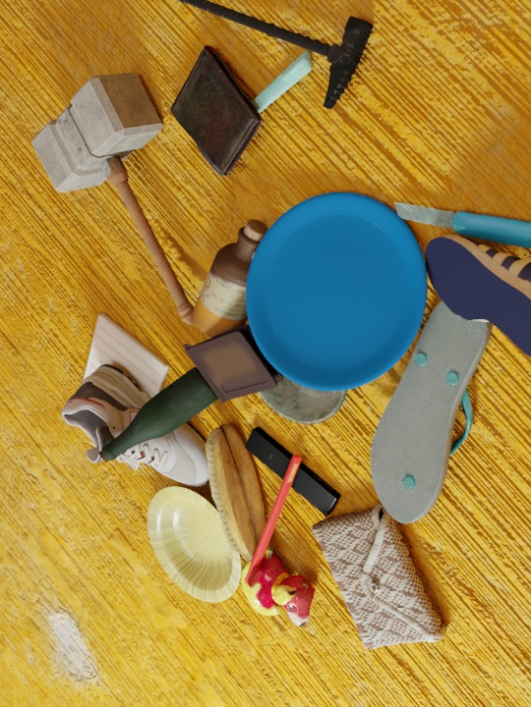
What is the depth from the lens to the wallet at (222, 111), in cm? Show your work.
Edges: (205, 46), (226, 175)
Physical span parallel to the image plane ≈ 15.4 cm
Span in pixels = √((226 - 205)² + (175 - 46)²) = 131 px
Focal length ≈ 900 px
Depth = focal length × physical span / span in pixels = 900 × 15.4 / 131 = 105.8 cm
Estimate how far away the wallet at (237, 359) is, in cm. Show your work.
Edges: (185, 347), (276, 383)
Physical span parallel to the image plane ≈ 12.3 cm
Span in pixels = √((276 - 185)² + (383 - 347)²) = 98 px
Depth = focal length × physical span / span in pixels = 900 × 12.3 / 98 = 113.0 cm
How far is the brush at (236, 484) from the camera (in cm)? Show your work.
Edges: (215, 428), (250, 559)
Physical span parallel to the image plane ≈ 18.7 cm
Span in pixels = √((250 - 215)² + (559 - 428)²) = 136 px
Depth = focal length × physical span / span in pixels = 900 × 18.7 / 136 = 123.8 cm
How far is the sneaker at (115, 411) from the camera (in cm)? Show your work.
Edges: (84, 379), (203, 485)
Physical span parallel to the image plane ≈ 22.6 cm
Span in pixels = √((203 - 84)² + (485 - 379)²) = 159 px
Depth = focal length × physical span / span in pixels = 900 × 22.6 / 159 = 127.9 cm
